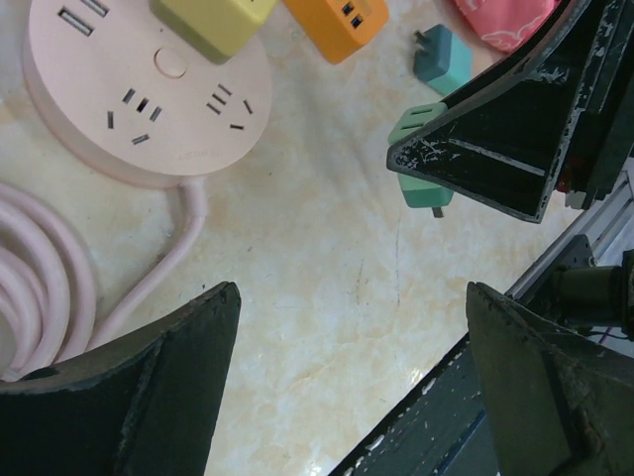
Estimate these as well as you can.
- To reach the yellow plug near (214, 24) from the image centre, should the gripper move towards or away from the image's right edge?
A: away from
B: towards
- A
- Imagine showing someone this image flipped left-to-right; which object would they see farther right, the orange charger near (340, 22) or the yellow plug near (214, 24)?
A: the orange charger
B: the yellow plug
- B
